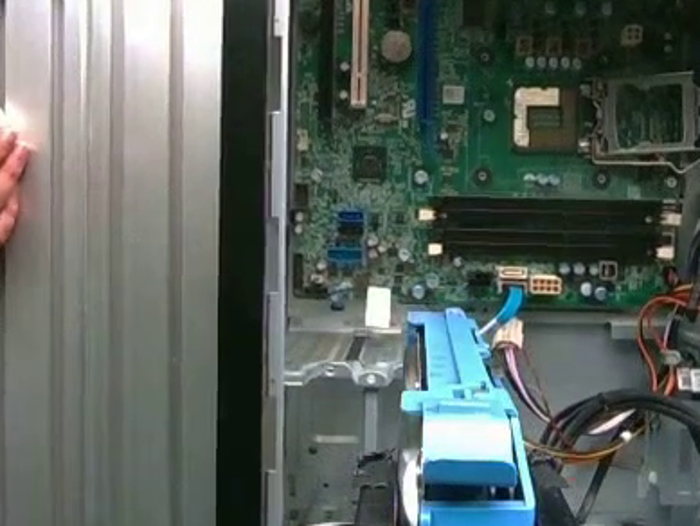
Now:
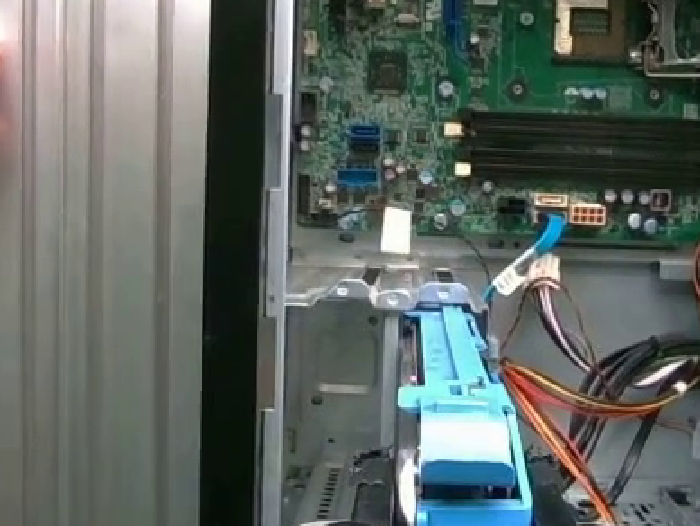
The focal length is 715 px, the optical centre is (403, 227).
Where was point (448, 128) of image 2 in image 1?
[422, 214]
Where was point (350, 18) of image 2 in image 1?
[336, 118]
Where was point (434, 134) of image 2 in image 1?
[411, 215]
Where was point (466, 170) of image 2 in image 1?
[438, 249]
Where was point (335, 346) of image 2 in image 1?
[328, 402]
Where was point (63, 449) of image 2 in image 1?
[89, 497]
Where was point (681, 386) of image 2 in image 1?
[626, 435]
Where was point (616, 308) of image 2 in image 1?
[574, 364]
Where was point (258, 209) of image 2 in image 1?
[260, 310]
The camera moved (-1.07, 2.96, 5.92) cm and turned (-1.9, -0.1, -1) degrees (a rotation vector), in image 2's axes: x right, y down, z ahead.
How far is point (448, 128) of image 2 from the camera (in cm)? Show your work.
Same point in image 1: (422, 214)
Lens distortion: small
Without the rotation = (422, 214) rotated by (1.9, 0.1, 1) degrees = (424, 191)
Parallax in y = 191 - 128 = 63 px
Pixels from centre = 191 - 227 = -36 px
Depth = (focal length * move down - pixels from centre * move ahead) / parallax = (715 * 2.96 - (-36) * 5.92) / 63 = (2116.4 - (-213.12)) / 63 = 2329.52 / 63 = 37.0 cm
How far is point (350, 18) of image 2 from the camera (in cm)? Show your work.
Same point in image 1: (336, 118)
Lens distortion: small
Without the rotation = (336, 118) rotated by (1.9, 0.1, 1) degrees = (339, 92)
Parallax in y = 92 - 18 = 74 px
Pixels from centre = 92 - 227 = -135 px
Depth = (focal length * move down - pixels from centre * move ahead) / parallax = (715 * 2.96 - (-135) * 5.92) / 74 = (2116.4 - (-799.2)) / 74 = 2915.6 / 74 = 39.4 cm
